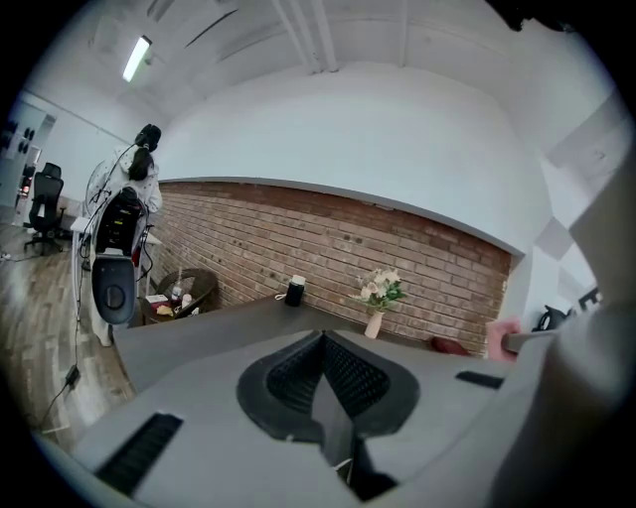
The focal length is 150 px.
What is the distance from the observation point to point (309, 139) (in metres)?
0.818

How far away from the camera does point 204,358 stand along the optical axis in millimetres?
239

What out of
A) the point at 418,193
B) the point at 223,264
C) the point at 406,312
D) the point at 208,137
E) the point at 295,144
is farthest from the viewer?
the point at 208,137

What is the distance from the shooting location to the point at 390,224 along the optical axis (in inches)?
31.36

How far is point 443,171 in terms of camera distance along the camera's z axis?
24.09 inches

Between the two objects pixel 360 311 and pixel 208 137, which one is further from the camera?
pixel 208 137

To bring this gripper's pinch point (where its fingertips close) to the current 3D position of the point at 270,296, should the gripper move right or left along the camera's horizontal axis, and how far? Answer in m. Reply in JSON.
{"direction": "left", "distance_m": 0.278}

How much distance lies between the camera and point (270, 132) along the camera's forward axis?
90.8 centimetres

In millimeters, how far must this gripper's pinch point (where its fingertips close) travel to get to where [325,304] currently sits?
768

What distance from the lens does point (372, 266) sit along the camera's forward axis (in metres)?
0.801

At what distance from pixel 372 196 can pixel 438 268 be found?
0.548 m

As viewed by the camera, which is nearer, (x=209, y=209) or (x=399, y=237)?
(x=399, y=237)

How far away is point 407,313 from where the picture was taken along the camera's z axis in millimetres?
728

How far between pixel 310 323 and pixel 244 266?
0.659m

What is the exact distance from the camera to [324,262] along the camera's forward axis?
0.868m

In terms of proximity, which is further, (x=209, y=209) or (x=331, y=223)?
(x=209, y=209)

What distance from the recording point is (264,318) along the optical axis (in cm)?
53.0

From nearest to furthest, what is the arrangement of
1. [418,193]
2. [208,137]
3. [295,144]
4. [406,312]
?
1. [418,193]
2. [406,312]
3. [295,144]
4. [208,137]

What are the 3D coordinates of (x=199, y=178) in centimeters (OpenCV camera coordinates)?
(-115.1, -74.0, 111.1)

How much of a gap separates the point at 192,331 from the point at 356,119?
4.287 ft

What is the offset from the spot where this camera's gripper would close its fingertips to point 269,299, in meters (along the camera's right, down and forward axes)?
(-0.269, 0.179, 0.637)

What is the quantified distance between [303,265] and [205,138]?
1.822 m

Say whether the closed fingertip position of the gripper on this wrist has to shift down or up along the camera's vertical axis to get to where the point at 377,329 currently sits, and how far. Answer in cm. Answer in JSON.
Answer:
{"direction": "down", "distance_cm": 29.5}

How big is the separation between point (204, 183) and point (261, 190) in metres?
0.832

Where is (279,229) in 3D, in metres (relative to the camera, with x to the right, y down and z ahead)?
(-0.262, -0.167, 0.958)

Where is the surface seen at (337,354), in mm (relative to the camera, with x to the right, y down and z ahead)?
(11, 64, 85)

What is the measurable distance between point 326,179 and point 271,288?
740mm
